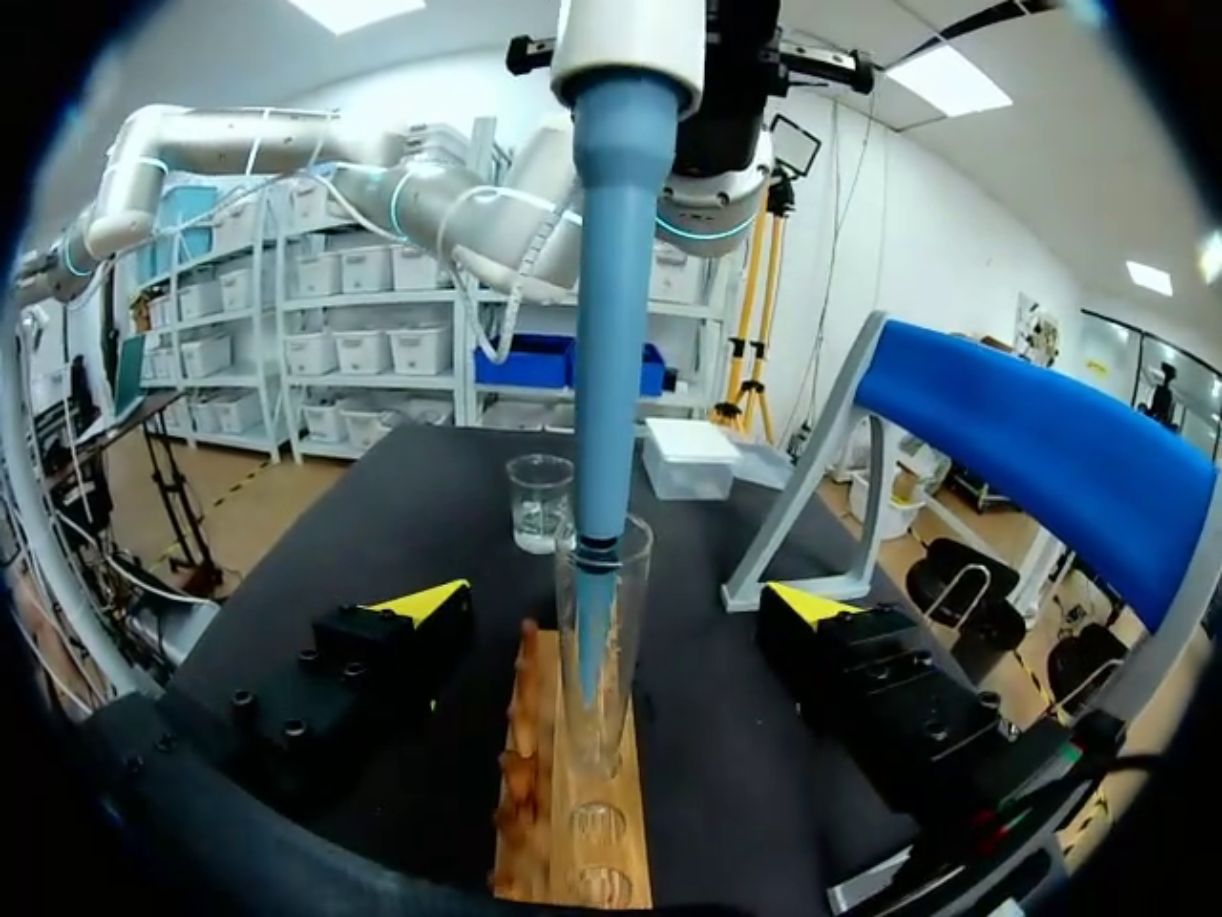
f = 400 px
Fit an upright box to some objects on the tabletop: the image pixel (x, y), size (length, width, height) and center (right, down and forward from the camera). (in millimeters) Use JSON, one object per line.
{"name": "clear glass beaker", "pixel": [602, 597], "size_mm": [22, 10, 208], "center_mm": [-9, 113, 121]}

